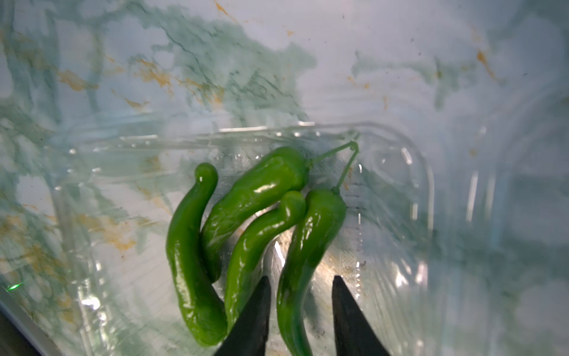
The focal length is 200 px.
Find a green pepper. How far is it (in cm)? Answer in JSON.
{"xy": [279, 219], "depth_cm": 9.4}
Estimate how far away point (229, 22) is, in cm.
10.4
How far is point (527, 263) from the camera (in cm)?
9.2
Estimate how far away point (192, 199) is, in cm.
10.6
